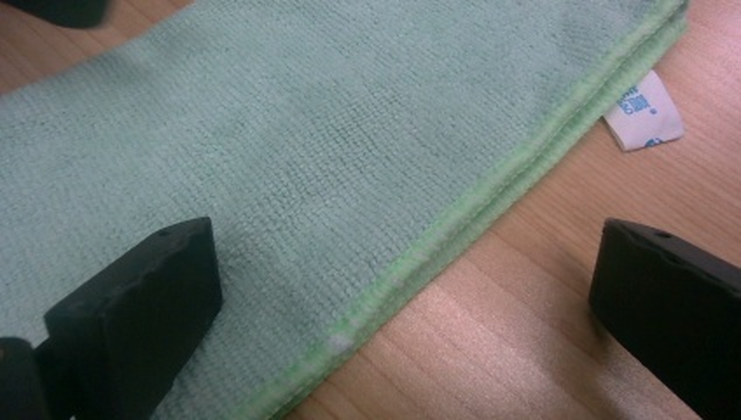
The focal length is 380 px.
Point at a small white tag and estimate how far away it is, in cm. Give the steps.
Location: (644, 119)
Edge pixels: (628, 91), (656, 142)
Size in pixels = sqrt((656 - 628)^2 + (142 - 91)^2) = 58 px
Real size: about 1.9 cm
Depth = focal length * real size / size in pixels = 380 * 1.9 / 58 = 12.4 cm
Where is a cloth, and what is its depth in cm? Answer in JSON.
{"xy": [348, 125], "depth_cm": 10.1}
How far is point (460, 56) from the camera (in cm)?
11.1
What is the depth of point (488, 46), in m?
0.117
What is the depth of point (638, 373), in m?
0.088
